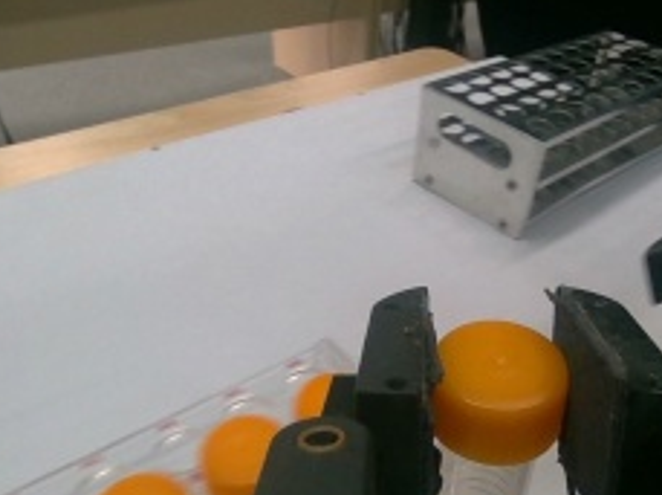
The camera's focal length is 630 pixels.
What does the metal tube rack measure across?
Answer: 11.0 centimetres
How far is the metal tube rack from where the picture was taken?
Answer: 42.5 centimetres
